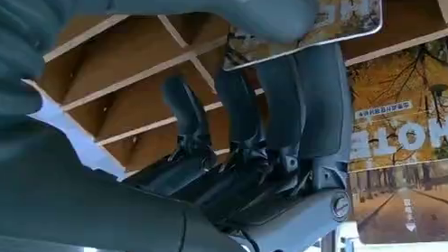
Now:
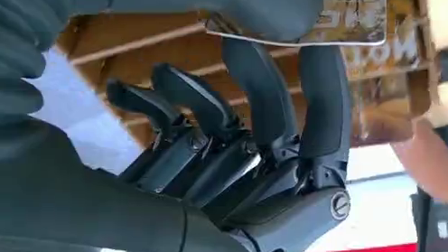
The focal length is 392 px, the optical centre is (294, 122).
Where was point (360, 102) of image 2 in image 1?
[411, 186]
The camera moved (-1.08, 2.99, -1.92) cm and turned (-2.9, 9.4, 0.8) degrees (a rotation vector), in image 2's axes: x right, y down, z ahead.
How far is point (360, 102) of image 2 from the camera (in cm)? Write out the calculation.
Match in image 1: (411, 186)
Lens distortion: small
With the camera's turn undone = (411, 186) rotated by (2.9, -9.4, -0.8) degrees = (344, 163)
Parallax in y = 163 - 102 = 61 px
Pixels from centre = 163 - 122 = 41 px
Depth = (focal length · move down - pixels from centre · move ahead) / parallax = (392 · 2.99 - 41 · (-1.92)) / 61 = (1172.08 - (-78.72)) / 61 = 1250.8 / 61 = 20.5 cm
